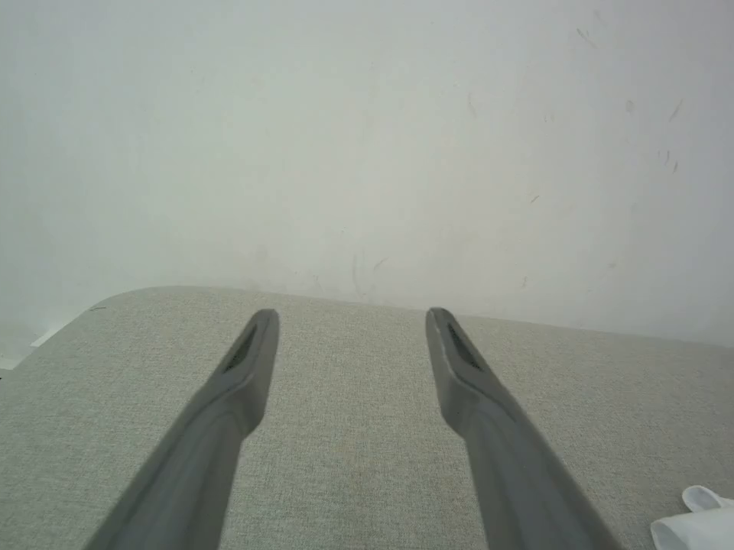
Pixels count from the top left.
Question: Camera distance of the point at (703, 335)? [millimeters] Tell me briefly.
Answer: That's 624 mm.

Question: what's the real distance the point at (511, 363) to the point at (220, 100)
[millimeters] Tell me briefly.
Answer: Roughly 459 mm.

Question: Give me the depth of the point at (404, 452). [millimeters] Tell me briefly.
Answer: Around 247 mm.

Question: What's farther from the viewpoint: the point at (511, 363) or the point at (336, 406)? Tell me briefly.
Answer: The point at (511, 363) is further.

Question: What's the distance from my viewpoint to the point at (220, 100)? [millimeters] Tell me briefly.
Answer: Approximately 471 mm.

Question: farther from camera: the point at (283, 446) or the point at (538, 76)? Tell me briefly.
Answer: The point at (538, 76) is more distant.

